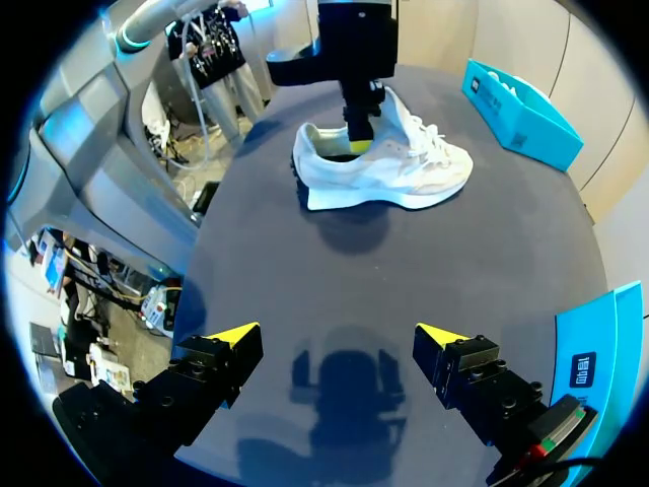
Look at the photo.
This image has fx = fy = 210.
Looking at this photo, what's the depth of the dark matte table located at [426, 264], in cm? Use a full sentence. The dark matte table located at [426, 264] sits 27.4 cm from the camera.
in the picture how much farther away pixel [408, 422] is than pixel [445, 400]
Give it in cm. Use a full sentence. Along the optical axis, pixel [408, 422] is offset behind pixel [445, 400] by 12.4 cm.
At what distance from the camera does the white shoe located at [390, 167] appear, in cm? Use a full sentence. The camera sees the white shoe located at [390, 167] at a depth of 25.0 cm.
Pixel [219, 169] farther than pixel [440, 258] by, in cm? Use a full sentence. Seen from the camera, pixel [219, 169] lies further off than pixel [440, 258] by about 125.4 cm.
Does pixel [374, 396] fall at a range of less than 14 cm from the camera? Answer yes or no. No.
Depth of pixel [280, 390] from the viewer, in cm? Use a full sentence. From the viewpoint of this photo, pixel [280, 390] is 22.0 cm away.
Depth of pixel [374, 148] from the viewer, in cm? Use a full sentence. Along the camera's viewing axis, pixel [374, 148] is 23.4 cm out.
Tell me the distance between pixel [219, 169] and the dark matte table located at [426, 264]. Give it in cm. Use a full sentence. The vector from pixel [219, 169] to the dark matte table located at [426, 264] has a length of 183.2 cm.
